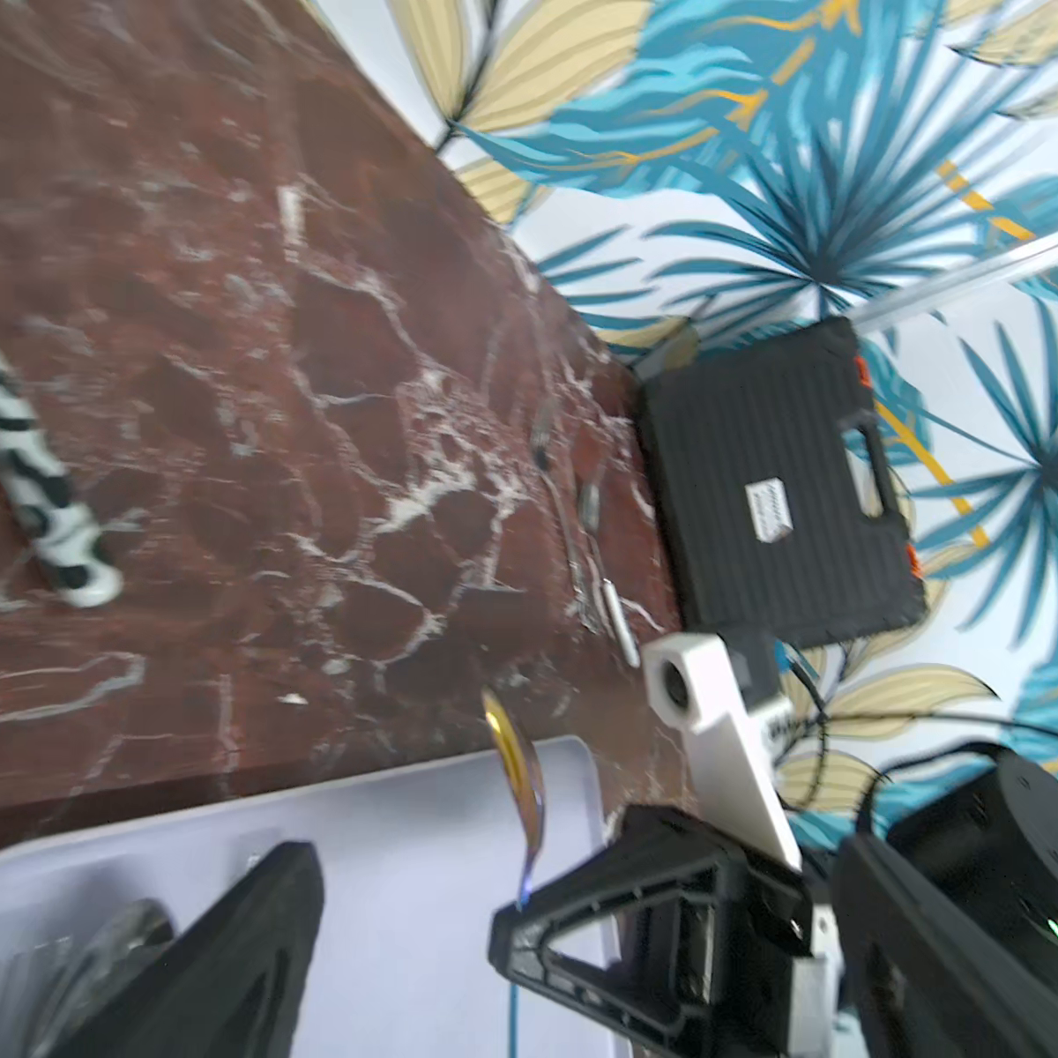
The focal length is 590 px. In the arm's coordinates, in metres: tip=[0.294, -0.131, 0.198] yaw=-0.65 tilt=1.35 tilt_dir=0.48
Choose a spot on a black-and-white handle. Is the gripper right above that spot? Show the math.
Black-and-white handle: pixel (63, 531)
Where the gripper would land: (4, 910)
Offset right in the picture ≈ -0.034 m (measured in the arm's xy plane; from this camera angle, the point appears right of the landing spot)
Offset up in the picture ≈ 0.093 m
Picture right, in the arm's axes = (cos(yaw), sin(yaw)) = (cos(-0.65), sin(-0.65)) = (0.796, -0.605)
Picture up, in the arm's axes = (-sin(yaw), cos(yaw)) = (0.605, 0.796)
Move = offset right × picture right + offset up × picture up = -0.034 × (0.796, -0.605) + 0.093 × (0.605, 0.796) = (0.029, 0.095) m
Goal = tip + move = (0.294, -0.131) + (0.029, 0.095) = (0.323, -0.036) m
Distance to move = √(0.029² + 0.095²) = 0.099 m
Lined up (within 0.02 m)? 0.099 ≥ 0.02, so no
